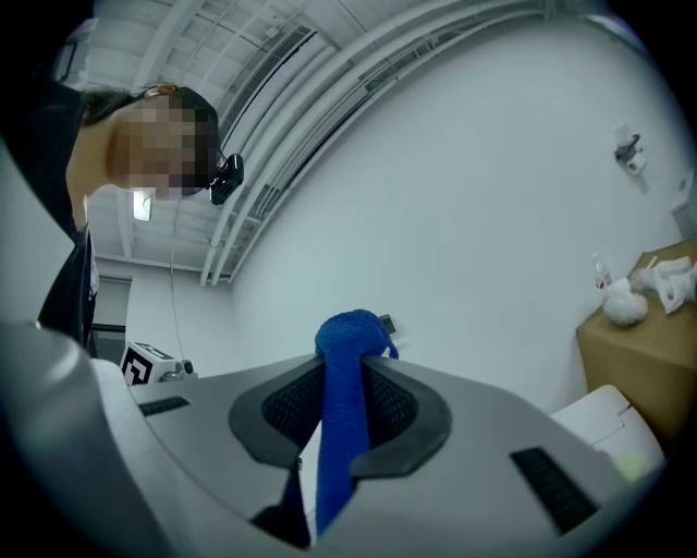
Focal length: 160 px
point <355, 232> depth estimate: 39.1 inches
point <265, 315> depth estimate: 62.3 inches
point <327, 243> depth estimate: 44.5 inches
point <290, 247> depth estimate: 55.8 inches
